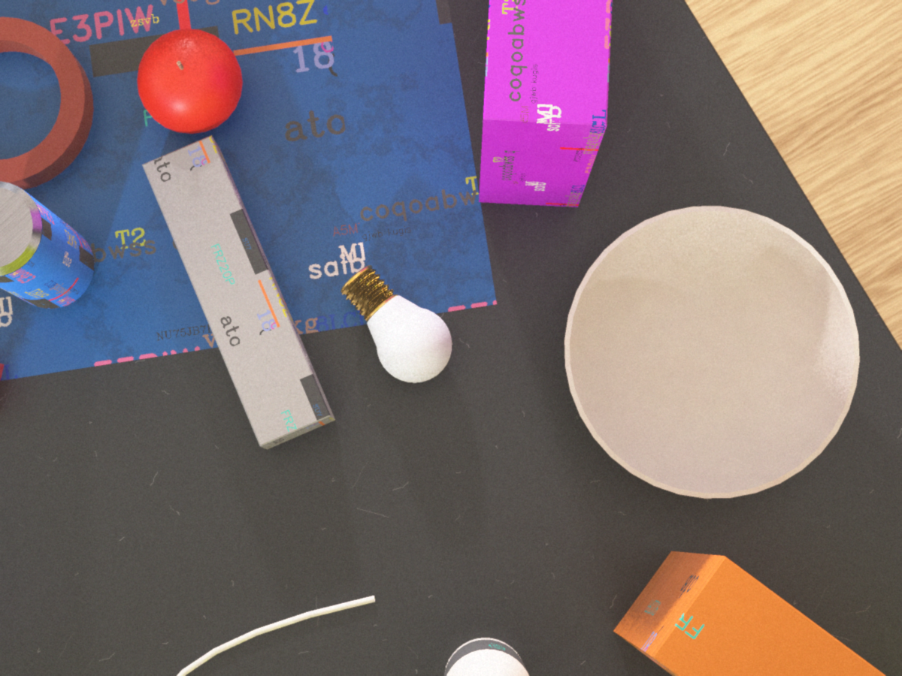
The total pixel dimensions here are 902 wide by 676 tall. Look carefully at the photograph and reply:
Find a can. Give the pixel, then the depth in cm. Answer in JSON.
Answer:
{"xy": [40, 252], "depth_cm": 88.4}

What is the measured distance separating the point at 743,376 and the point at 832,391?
0.195ft

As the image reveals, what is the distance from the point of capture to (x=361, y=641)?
3.204 ft

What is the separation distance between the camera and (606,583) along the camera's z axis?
38.58 inches

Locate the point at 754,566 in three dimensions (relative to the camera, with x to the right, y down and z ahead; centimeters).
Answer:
(18.5, 13.9, 98.0)

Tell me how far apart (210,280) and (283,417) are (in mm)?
94

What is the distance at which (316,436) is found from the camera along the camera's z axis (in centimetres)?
99.2

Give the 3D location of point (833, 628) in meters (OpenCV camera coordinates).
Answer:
(0.232, 0.176, 0.976)

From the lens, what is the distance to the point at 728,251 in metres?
0.981

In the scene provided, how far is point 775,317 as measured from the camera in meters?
0.988

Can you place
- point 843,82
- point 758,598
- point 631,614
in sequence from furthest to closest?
point 843,82
point 631,614
point 758,598

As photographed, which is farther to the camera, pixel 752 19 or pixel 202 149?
pixel 752 19

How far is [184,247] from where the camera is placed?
3.180 feet

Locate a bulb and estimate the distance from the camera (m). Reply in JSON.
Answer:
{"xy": [400, 328], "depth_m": 0.956}

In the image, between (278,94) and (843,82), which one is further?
(843,82)

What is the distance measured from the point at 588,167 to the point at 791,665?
0.963ft

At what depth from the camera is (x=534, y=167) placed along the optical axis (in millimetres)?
905

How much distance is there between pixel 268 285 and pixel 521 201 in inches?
6.50

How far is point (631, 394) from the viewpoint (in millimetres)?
987
